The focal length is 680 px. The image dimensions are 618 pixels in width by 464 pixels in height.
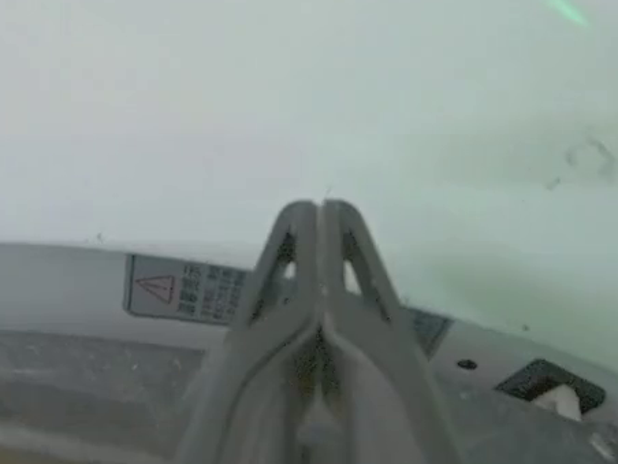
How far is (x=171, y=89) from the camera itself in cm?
10.4

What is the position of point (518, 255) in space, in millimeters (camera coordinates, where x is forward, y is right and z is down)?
(117, 37, 4)

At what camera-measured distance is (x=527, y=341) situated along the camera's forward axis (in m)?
0.133

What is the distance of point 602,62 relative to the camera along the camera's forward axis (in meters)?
0.090

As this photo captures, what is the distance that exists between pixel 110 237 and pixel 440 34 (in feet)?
0.249

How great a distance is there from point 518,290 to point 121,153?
0.075 meters

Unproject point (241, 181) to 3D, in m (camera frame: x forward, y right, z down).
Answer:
(0.116, -0.011, -0.009)

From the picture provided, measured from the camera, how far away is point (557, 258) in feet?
0.382

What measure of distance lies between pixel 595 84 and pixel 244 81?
0.051 meters

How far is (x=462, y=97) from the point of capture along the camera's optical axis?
97 mm

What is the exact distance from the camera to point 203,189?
0.389 ft

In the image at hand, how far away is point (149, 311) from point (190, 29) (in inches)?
3.79

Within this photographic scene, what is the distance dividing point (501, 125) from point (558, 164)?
12 mm

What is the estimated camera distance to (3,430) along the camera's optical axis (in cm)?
11.2

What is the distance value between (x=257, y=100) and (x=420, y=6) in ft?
0.095

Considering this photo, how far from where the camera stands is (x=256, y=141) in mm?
109

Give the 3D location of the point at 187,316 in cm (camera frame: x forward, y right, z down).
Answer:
(17.3, -3.0, 2.1)

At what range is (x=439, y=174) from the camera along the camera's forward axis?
0.354 feet
